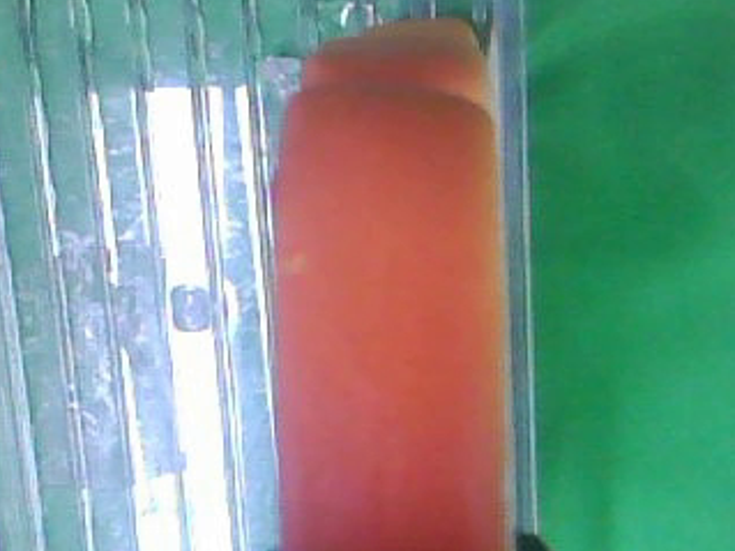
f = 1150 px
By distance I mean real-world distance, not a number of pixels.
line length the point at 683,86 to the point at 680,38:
1 centimeter
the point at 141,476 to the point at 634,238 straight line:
11 centimeters
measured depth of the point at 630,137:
22 centimeters
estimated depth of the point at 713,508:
23 centimeters
